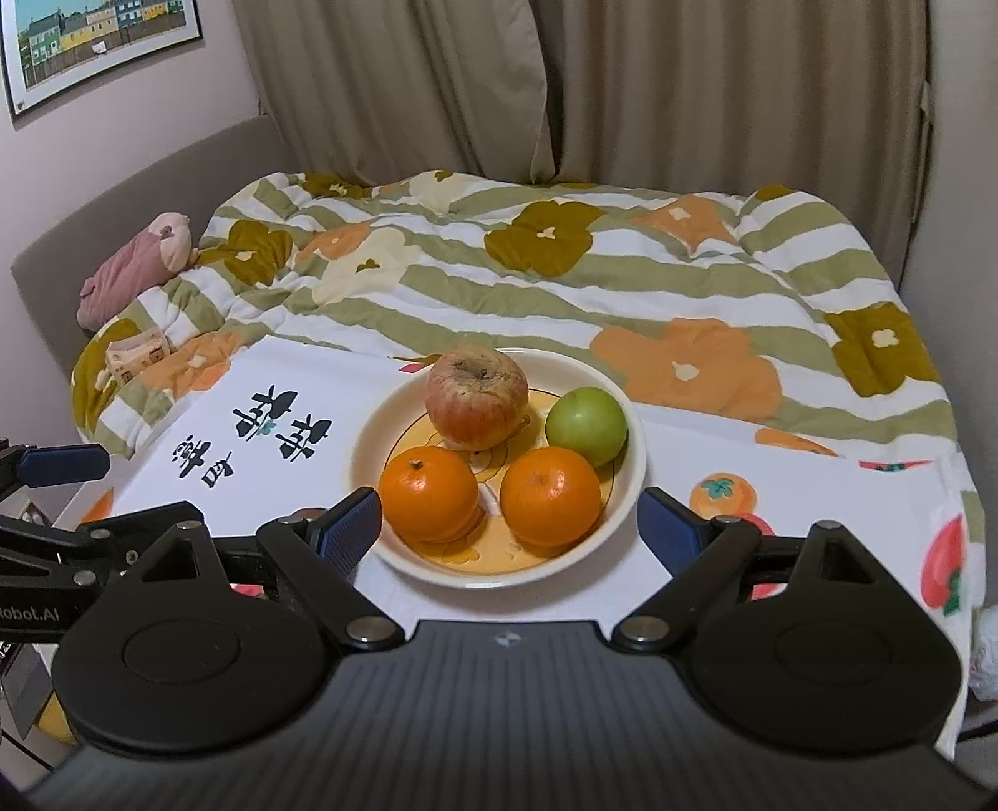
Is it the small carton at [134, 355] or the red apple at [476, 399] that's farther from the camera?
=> The small carton.
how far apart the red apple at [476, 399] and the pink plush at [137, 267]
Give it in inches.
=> 45.2 in.
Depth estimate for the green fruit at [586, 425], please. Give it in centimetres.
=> 28.4 cm.
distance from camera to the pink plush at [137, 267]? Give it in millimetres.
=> 893 mm.
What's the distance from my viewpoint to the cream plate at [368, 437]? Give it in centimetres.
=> 32.9 cm.
